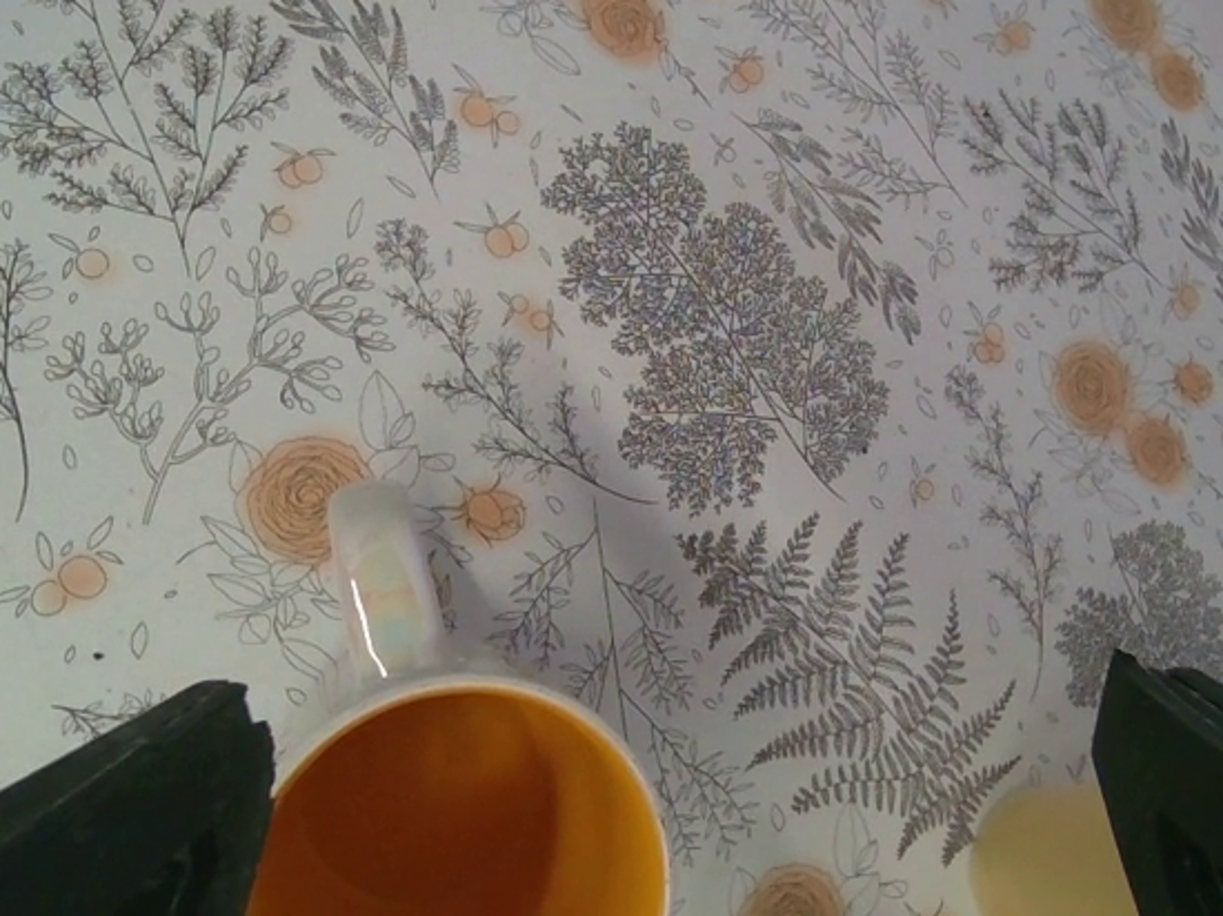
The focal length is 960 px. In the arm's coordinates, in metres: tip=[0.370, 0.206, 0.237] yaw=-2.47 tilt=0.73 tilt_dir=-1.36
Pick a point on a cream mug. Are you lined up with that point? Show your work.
Cream mug: pixel (461, 792)
Going straight down, the gripper lands at: (456, 631)
Gap right in the picture ~ 0.002 m
Gap up in the picture ~ -0.047 m
Picture right, in the arm's axes = (cos(yaw), sin(yaw)) = (cos(-2.47), sin(-2.47)) = (-0.783, -0.622)
Picture up, in the arm's axes = (-sin(yaw), cos(yaw)) = (0.622, -0.783)
Move = gap right * picture right + gap up * picture up = 0.002 * (-0.783, -0.622) + (-0.047) * (0.622, -0.783) = (-0.031, 0.036) m
Target = tip + move = (0.370, 0.206) + (-0.031, 0.036) = (0.339, 0.242) m
Distance to move = sqrt((-0.031)**2 + 0.036**2) = 0.048 m
Lined up (within 0.02 m)? 0.048 >= 0.02, so no
